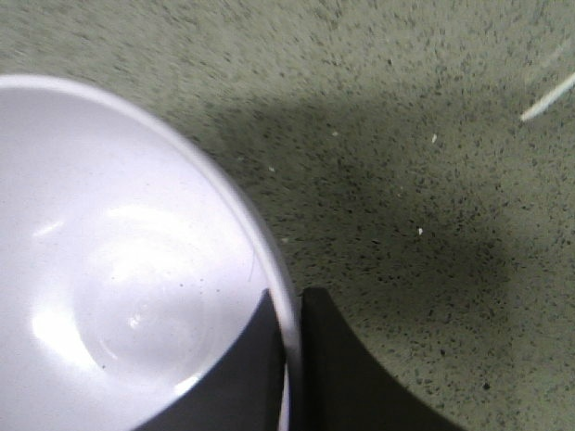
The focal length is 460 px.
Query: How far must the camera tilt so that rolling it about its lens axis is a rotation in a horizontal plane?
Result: 6°
